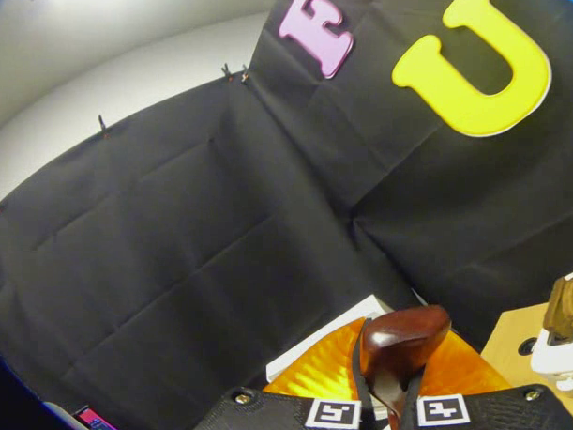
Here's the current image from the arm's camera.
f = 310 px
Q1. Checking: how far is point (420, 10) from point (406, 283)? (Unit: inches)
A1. 34.2 inches

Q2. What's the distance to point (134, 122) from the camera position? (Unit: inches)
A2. 39.3 inches

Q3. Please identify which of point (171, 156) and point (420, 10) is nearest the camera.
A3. Point (420, 10)

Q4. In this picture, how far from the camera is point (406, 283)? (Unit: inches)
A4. 34.8 inches

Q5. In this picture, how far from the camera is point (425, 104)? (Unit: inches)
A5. 22.0 inches

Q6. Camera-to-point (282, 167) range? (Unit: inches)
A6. 39.6 inches

